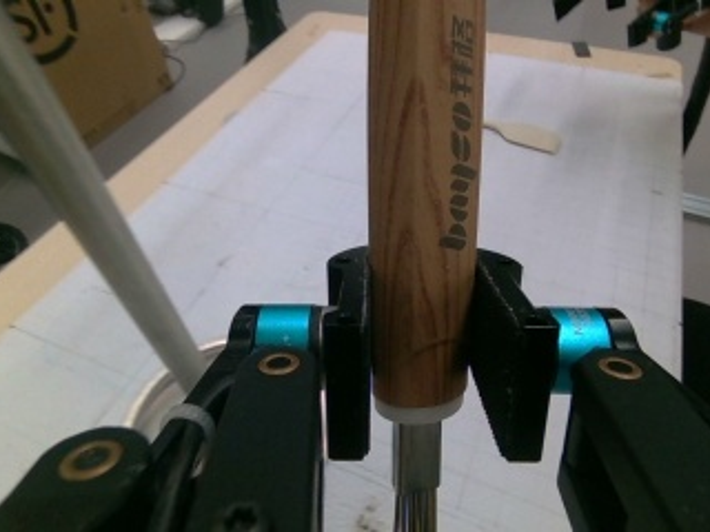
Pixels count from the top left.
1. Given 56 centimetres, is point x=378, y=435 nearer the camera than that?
Yep.
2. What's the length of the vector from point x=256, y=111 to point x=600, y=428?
60.2 centimetres.
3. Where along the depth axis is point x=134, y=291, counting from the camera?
21.3 centimetres.
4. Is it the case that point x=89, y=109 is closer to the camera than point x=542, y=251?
Nope.
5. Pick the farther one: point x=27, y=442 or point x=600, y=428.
Point x=27, y=442.
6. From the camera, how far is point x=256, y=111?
60.3 centimetres.
